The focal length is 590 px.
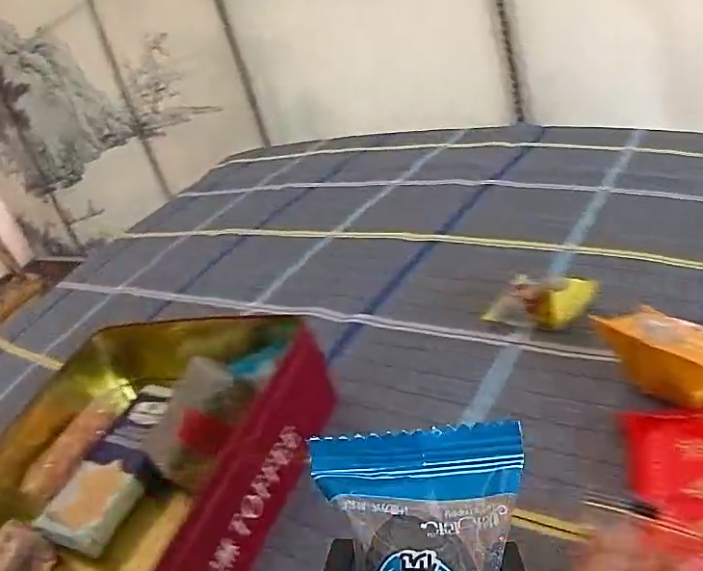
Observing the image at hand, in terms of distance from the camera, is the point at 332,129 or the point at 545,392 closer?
the point at 545,392

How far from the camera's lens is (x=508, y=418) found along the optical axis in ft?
0.891

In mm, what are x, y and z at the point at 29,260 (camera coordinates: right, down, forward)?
(-1278, -154, 2117)

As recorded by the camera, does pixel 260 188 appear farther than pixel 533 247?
Yes

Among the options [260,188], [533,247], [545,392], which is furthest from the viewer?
[260,188]

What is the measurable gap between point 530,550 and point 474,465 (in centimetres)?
12.8

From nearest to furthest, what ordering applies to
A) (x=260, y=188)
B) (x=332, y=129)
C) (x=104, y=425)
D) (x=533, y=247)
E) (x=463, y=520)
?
(x=463, y=520) < (x=104, y=425) < (x=533, y=247) < (x=260, y=188) < (x=332, y=129)

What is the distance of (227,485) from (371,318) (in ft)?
0.579

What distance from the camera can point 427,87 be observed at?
0.872 meters

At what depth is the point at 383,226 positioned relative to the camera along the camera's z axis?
1.646 ft

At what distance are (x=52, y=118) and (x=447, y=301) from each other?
62.40 inches

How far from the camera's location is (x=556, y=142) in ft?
1.923

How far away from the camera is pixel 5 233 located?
2.049 metres

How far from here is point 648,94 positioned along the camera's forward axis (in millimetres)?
683

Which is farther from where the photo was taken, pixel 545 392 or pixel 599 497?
pixel 545 392

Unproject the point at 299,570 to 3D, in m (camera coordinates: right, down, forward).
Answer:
(-0.025, 0.120, 0.231)

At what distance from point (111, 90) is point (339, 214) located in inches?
43.92

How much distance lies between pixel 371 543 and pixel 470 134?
630mm

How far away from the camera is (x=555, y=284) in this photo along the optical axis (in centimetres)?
32.2

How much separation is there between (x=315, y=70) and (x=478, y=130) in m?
0.401

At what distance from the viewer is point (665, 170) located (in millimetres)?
468

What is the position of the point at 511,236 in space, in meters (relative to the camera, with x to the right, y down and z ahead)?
(0.117, -0.039, 0.430)

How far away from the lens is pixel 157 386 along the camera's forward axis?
357 millimetres
